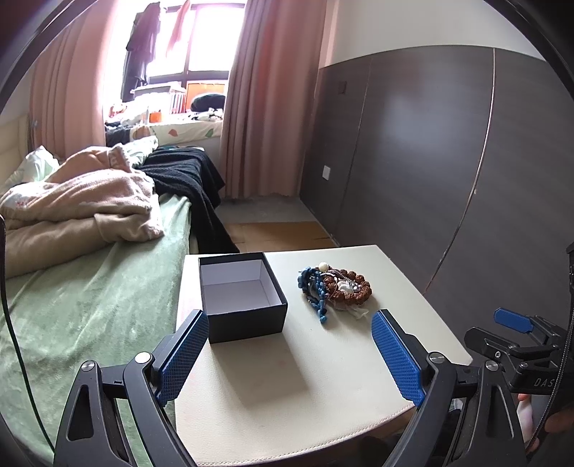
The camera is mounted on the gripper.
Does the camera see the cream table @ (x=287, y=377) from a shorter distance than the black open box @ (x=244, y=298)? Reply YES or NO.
YES
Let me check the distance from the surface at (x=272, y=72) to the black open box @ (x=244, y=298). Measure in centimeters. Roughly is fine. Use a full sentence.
As the crow flies, the surface at (x=272, y=72) to the black open box @ (x=244, y=298) is 157 centimeters.
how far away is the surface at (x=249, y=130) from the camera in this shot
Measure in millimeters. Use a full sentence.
Measured from the camera, the surface at (x=249, y=130) is 1381 millimeters away.
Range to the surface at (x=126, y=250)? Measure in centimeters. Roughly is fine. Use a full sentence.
Relative to the camera, the surface at (x=126, y=250) sits at a depth of 37 centimeters.
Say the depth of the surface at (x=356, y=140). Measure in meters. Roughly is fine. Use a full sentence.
The distance between the lens and the surface at (x=356, y=140) is 1.06 meters.
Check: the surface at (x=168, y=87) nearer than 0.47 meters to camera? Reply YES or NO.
NO
